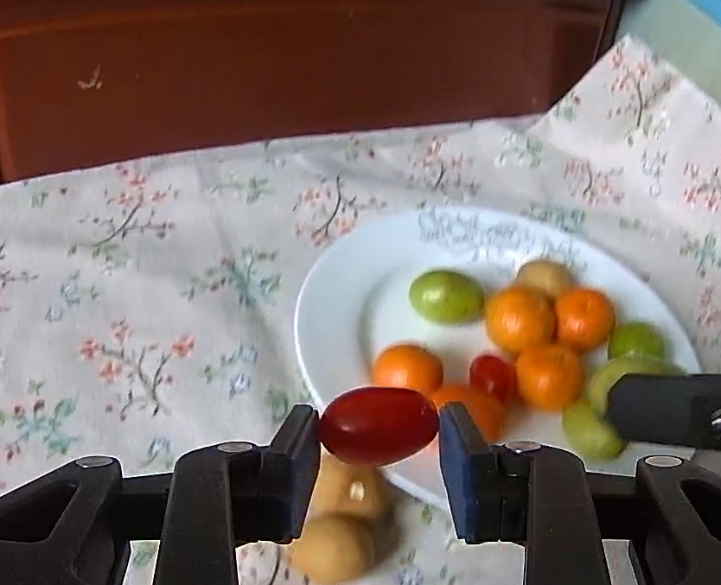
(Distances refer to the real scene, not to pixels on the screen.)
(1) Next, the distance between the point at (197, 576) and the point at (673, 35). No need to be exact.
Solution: Approx. 476 mm
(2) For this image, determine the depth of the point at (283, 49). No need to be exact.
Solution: Approx. 360 mm
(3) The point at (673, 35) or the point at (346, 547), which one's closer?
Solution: The point at (346, 547)
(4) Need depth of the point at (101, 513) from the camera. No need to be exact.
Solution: Approx. 83 mm
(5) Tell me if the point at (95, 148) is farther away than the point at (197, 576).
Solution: Yes
